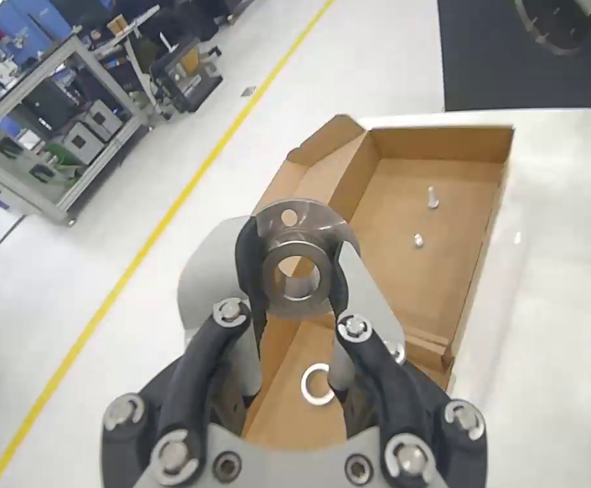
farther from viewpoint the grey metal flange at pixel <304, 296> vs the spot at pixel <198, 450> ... the grey metal flange at pixel <304, 296>
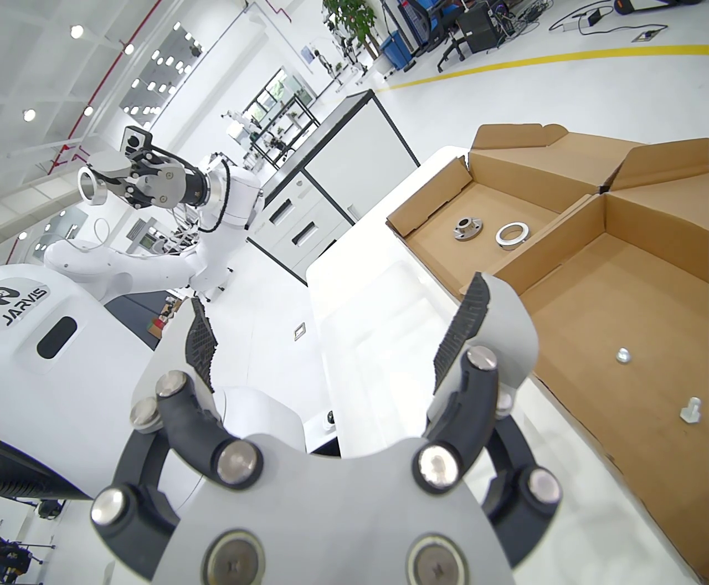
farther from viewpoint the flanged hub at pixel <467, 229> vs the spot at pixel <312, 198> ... the spot at pixel <312, 198>
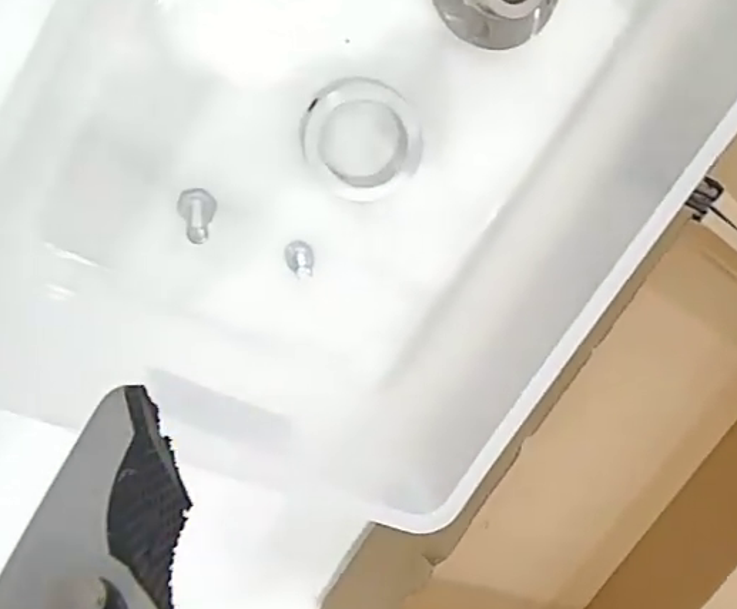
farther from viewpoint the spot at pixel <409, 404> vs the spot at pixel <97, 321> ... the spot at pixel <409, 404>
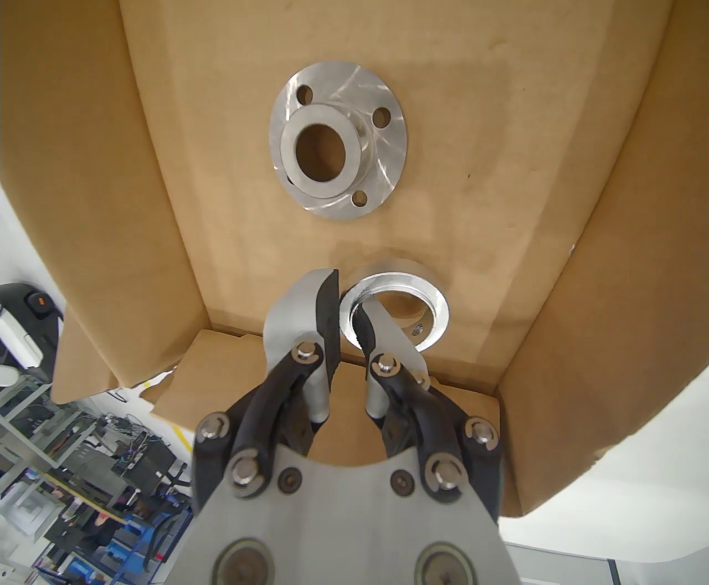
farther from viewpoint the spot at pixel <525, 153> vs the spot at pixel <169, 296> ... the spot at pixel <169, 296>
